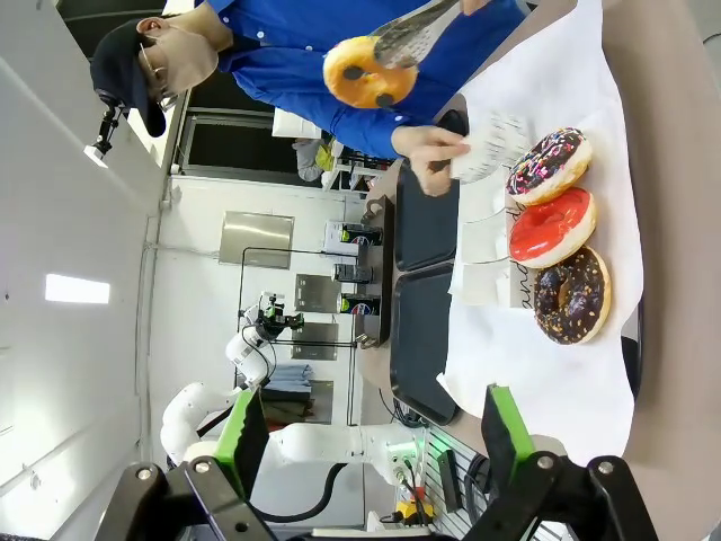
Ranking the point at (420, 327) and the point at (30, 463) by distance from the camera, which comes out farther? the point at (30, 463)
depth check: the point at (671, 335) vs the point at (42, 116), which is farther the point at (42, 116)
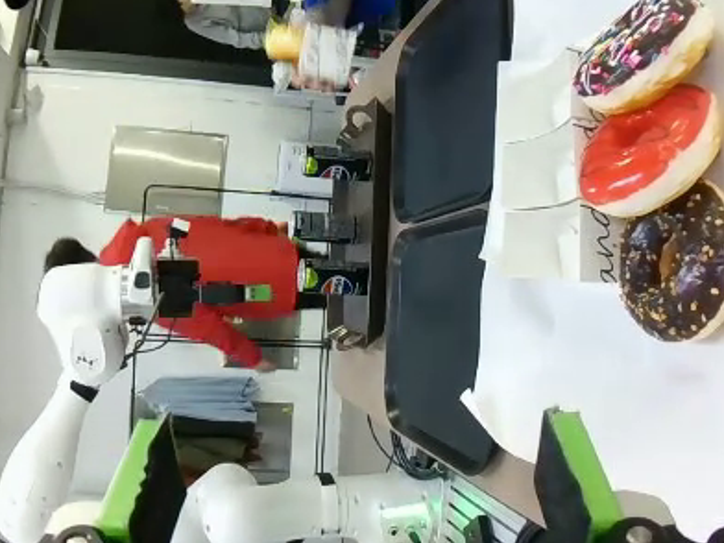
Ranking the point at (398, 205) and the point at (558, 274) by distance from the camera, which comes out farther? the point at (398, 205)
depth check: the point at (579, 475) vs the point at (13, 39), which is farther the point at (13, 39)
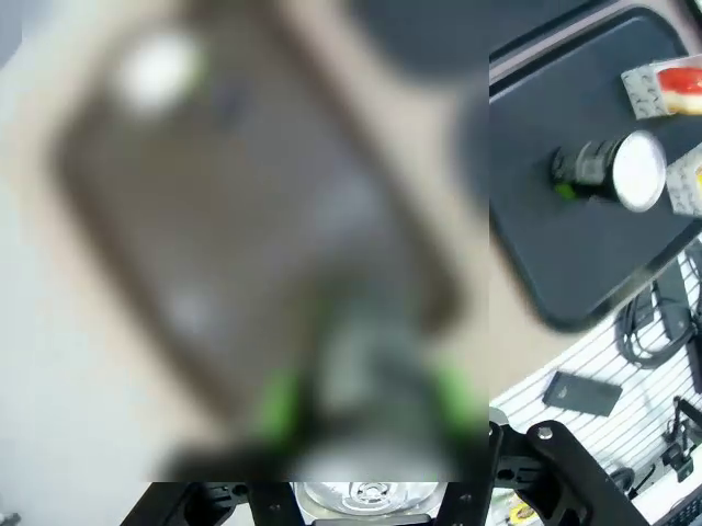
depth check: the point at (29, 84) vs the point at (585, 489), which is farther the point at (29, 84)
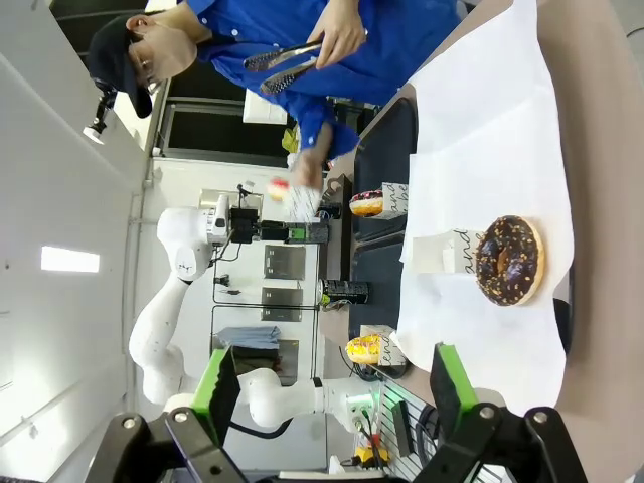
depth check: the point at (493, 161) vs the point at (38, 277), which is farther the point at (38, 277)
